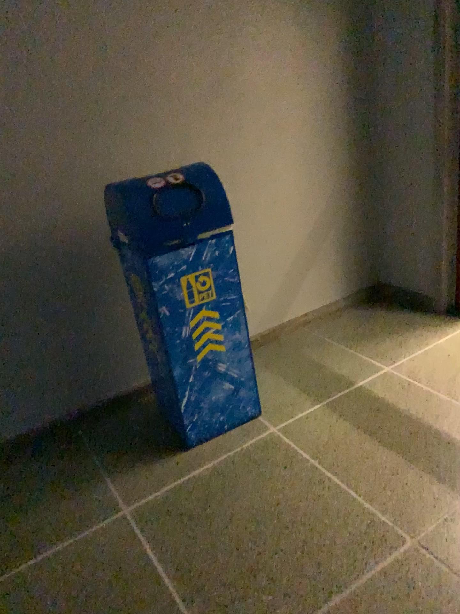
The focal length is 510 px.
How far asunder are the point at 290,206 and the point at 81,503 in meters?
1.73

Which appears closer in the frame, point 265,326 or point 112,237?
point 112,237

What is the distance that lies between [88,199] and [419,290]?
1.88 m

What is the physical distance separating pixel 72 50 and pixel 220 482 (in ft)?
5.75

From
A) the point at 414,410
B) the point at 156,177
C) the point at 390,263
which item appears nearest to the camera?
the point at 156,177

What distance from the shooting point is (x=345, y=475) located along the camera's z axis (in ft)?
6.12

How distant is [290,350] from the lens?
9.04 feet

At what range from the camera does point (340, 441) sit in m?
2.04

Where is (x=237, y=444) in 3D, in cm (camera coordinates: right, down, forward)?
(3, 60, 212)

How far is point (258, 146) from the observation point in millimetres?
2525

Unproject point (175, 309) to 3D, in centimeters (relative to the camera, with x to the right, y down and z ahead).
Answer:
(-20, 3, 190)

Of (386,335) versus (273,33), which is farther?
(386,335)

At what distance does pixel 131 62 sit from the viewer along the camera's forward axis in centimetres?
210

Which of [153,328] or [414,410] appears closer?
[153,328]

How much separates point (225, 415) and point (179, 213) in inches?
34.5

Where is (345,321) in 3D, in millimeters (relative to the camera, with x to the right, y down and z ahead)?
(677, 123, 2977)

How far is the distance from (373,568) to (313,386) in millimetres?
998

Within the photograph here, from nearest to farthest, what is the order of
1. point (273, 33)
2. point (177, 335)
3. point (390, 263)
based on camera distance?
point (177, 335) < point (273, 33) < point (390, 263)

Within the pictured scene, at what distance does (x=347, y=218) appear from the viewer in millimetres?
2967

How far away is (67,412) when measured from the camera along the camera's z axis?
240cm

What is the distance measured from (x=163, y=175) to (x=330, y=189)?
1.30 m

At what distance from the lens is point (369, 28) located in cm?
262

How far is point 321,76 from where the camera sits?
2613 mm
